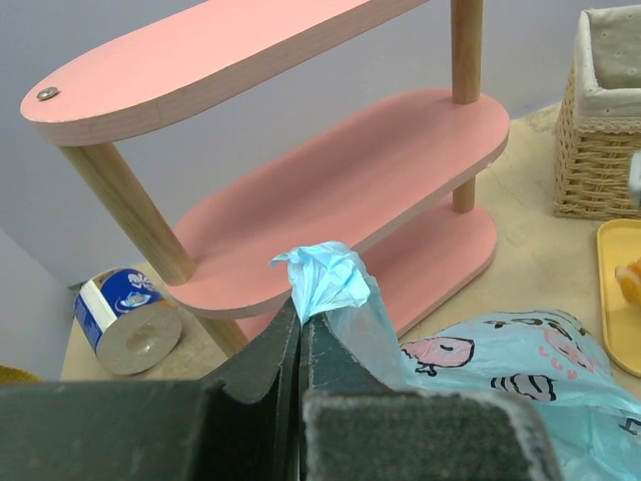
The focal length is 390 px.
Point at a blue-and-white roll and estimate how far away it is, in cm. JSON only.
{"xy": [125, 319], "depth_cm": 46.4}
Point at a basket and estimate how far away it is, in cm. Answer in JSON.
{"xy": [601, 150], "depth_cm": 45.8}
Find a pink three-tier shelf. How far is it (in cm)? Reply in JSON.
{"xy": [331, 190], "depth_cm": 37.9}
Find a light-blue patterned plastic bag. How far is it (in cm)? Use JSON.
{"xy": [521, 371], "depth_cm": 23.8}
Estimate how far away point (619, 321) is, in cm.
41.8
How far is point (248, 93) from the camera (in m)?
0.58
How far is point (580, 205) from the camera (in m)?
0.52
